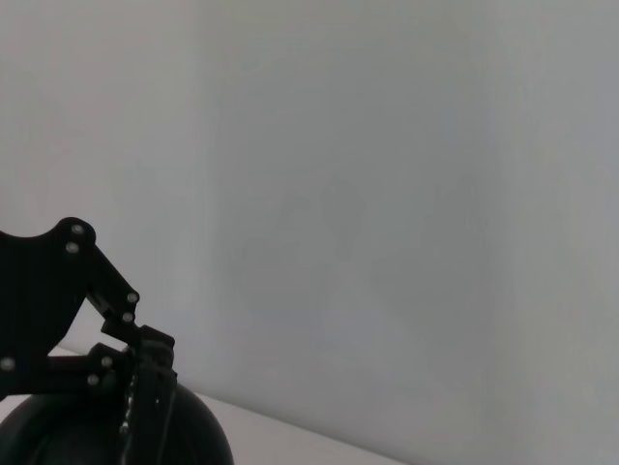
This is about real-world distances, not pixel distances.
The Euclidean distance from the spot at pixel <340, 161> to the spot at pixel <451, 205> measures 91mm.
The spot at pixel <103, 144> is more remote from the camera than the spot at pixel <183, 121> by 80mm.
From the viewpoint of this photo, the spot at pixel <340, 161> is 438mm away.
In camera coordinates, the spot at pixel <451, 205> has a depth of 394mm.
The distance separating the spot at pixel <411, 190> and the spot at pixel <449, 369> is roughly 132mm.
The camera's distance to the spot at pixel <592, 360> comes out to 363mm.
The spot at pixel <449, 369> is at a depth of 424mm.
